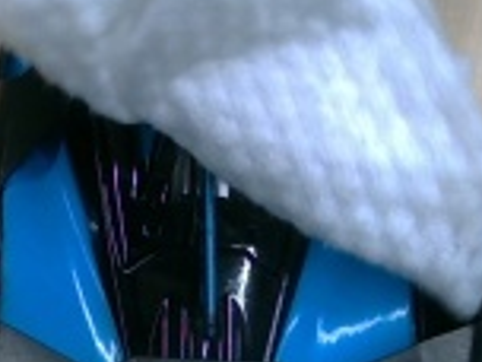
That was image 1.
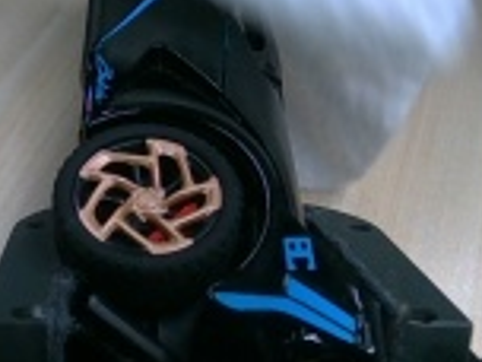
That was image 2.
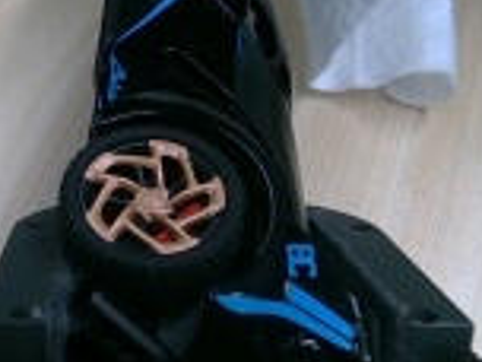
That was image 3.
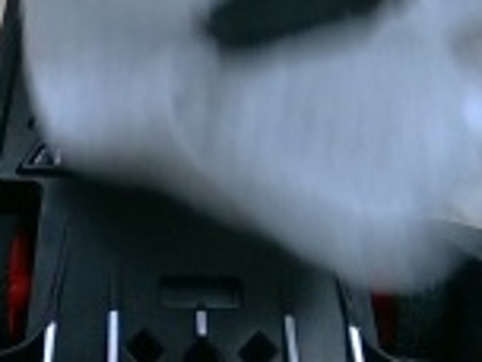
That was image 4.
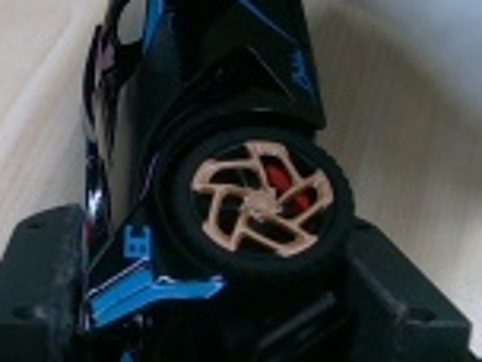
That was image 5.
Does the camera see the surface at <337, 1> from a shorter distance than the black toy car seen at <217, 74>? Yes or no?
no
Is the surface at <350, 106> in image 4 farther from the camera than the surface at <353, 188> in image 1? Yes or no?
yes
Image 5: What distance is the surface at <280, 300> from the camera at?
about 8.0 centimetres
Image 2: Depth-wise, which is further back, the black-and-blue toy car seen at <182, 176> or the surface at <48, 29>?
the surface at <48, 29>
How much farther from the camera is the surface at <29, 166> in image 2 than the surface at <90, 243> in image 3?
7.9 centimetres
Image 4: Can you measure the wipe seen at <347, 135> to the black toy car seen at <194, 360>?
about 3.6 centimetres
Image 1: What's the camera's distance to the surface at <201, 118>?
about 7.4 centimetres
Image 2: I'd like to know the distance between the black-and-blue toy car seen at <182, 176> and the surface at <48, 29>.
about 11.8 centimetres
